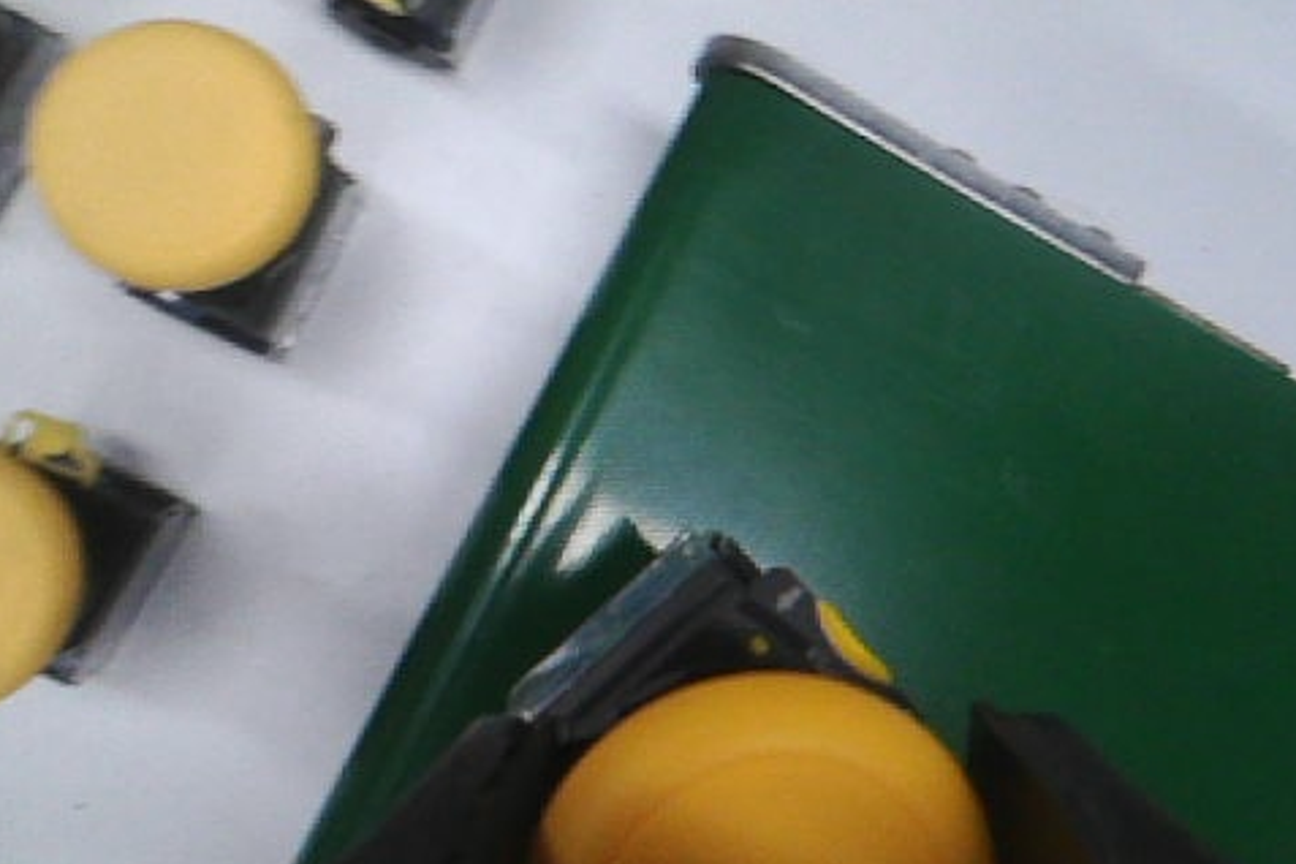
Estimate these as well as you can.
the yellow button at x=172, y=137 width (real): 3.7 centimetres.
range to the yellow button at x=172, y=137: 18.8 centimetres.
